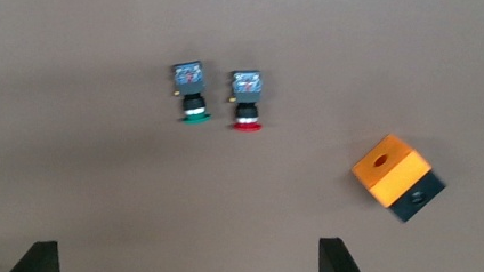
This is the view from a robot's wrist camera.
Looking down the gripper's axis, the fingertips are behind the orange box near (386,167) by 37.2 cm.
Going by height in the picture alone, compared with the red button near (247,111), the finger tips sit lower.
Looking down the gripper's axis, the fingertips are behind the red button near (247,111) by 40.5 cm.
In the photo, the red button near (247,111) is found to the right of the gripper.
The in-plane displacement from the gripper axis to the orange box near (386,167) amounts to 22.2 cm to the right and 8.4 cm down.
